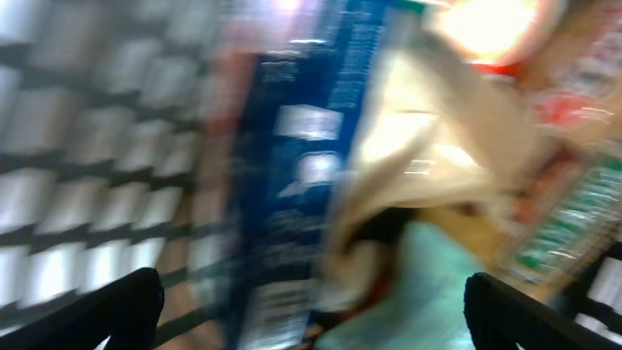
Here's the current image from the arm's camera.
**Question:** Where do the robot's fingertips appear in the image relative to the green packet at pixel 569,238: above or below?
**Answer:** below

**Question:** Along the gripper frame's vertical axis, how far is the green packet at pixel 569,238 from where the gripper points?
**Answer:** down 2.6cm

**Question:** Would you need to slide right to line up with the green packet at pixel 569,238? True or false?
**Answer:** true

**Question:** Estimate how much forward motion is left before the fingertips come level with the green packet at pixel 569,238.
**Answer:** ~5.8cm

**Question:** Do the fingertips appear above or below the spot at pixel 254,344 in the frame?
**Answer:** above

